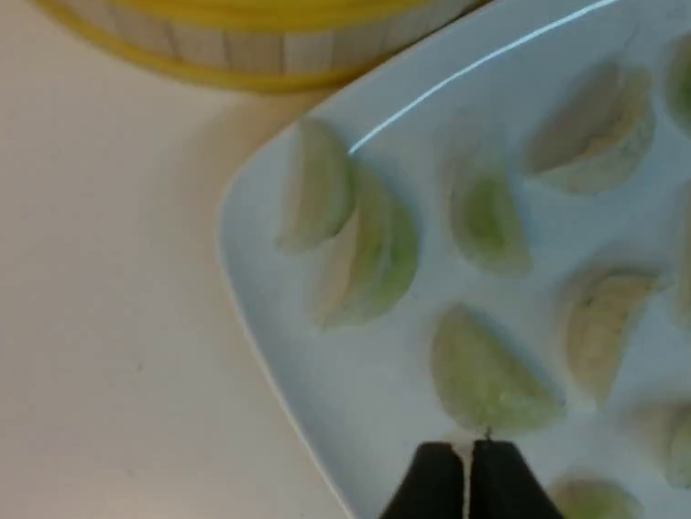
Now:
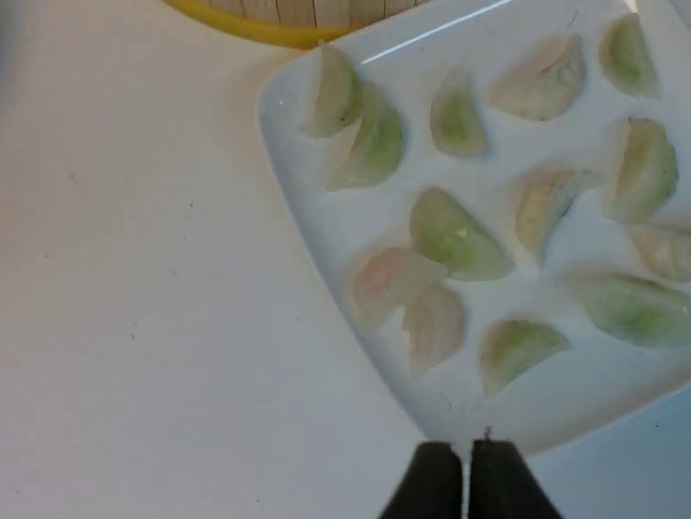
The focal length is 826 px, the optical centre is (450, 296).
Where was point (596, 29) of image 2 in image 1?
[663, 48]
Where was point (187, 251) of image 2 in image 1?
[135, 424]
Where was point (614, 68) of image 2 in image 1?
[687, 110]
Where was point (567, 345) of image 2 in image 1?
[638, 511]
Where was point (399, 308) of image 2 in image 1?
hidden
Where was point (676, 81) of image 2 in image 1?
out of view
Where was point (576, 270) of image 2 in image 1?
[644, 403]
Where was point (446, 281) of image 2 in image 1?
hidden
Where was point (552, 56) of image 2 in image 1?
[607, 98]
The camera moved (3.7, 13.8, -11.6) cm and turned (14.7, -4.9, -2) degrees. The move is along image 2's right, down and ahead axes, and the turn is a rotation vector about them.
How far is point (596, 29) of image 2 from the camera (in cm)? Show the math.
Match in image 1: (663, 48)
Lens distortion: small
Corrected for the turn = (663, 48) rotated by (-14.7, 4.9, 2) degrees = (735, 272)
Parallax in y = 272 − 29 = 243 px
Pixels from centre = 272 − 296 = -24 px
Depth = (focal length × move down − pixels from centre × move ahead) ÷ parallax = (826 × 13.8 − (-24) × (-11.6)) ÷ 243 = (11398.8 − 278.4) ÷ 243 = 11120.4 ÷ 243 = 45.8 cm
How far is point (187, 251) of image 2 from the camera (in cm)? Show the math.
Match in image 1: (135, 424)
Lens distortion: small
Corrected for the turn = (135, 424) rotated by (-14.7, 4.9, 2) degrees = (186, 637)
Parallax in y = 637 − 251 = 386 px
Pixels from centre = 637 − 296 = 341 px
Depth = (focal length × move down − pixels from centre × move ahead) ÷ parallax = (826 × 13.8 − 341 × (-11.6)) ÷ 386 = (11398.8 − (-3955.6)) ÷ 386 = 15354.4 ÷ 386 = 39.8 cm
